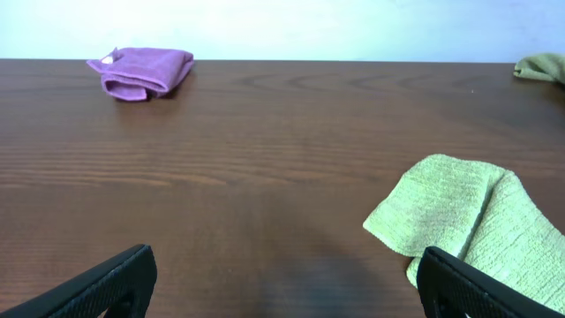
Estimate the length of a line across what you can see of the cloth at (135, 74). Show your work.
Real size ≈ 13.1 cm
Opposite edges: (101, 74), (185, 74)
Apparent size = 185 − 101 = 84 px
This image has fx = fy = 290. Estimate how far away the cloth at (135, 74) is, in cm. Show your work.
Depth = focal length × real size / apparent size = 290 × 13.1 / 84 = 45.2 cm
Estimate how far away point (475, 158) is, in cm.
36.8
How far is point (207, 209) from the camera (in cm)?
29.4
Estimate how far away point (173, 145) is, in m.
0.37
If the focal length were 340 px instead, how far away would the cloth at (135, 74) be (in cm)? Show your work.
Depth = focal length × real size / apparent size = 340 × 13.1 / 84 = 53.0 cm
